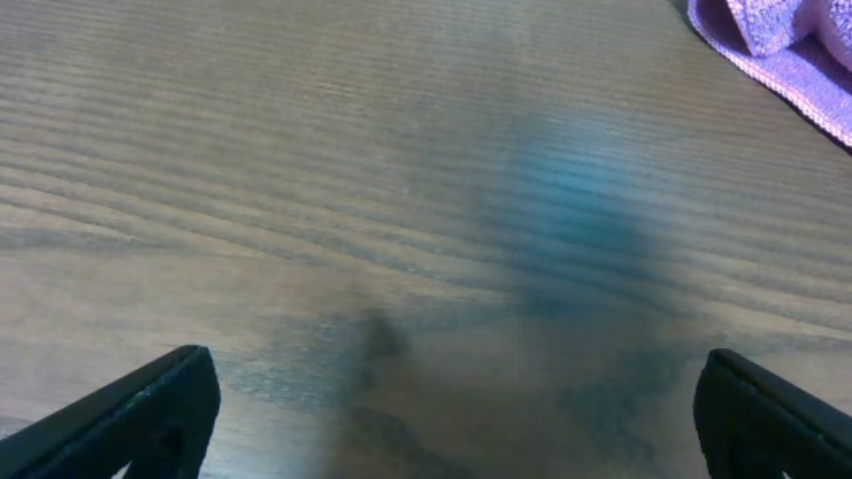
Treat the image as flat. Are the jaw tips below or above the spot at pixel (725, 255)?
Below.
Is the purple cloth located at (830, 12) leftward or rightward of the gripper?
Right.
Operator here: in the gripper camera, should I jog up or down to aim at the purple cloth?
Up.
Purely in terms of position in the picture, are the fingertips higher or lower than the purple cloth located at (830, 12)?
Lower.
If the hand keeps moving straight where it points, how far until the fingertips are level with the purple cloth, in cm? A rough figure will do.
16 centimeters.
